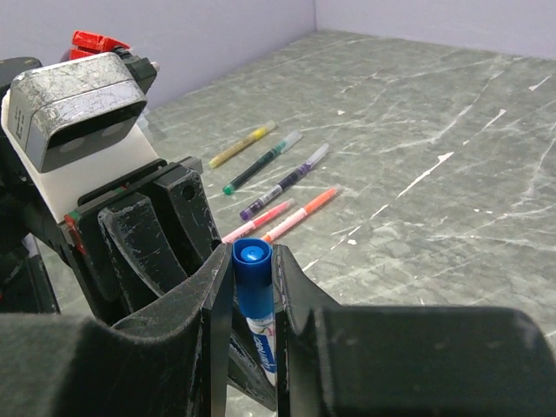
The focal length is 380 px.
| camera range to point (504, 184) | 37.7 cm |
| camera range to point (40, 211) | 22.1 cm |
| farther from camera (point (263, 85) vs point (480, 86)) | point (263, 85) |
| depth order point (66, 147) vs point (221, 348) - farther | point (66, 147) |
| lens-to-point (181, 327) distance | 6.8 cm |
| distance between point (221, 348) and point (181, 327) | 3.1 cm |
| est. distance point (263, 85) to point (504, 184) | 44.5 cm |
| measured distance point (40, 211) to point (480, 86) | 55.3 cm |
